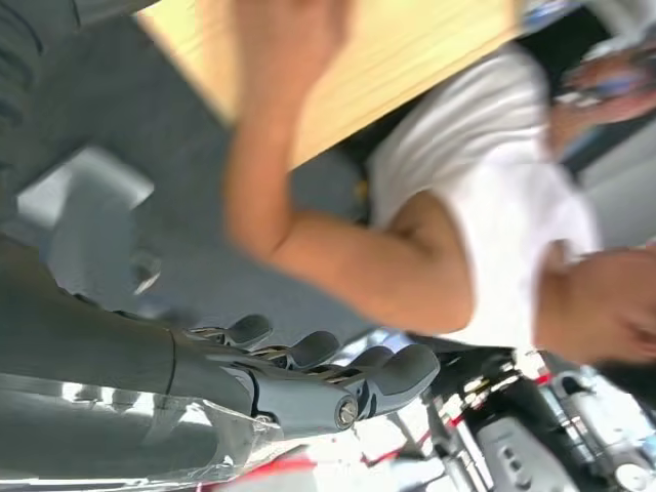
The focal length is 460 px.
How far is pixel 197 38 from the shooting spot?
1.427 feet

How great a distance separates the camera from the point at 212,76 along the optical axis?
0.471m

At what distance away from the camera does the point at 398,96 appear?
0.554 m

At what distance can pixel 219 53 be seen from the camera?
45.4 centimetres
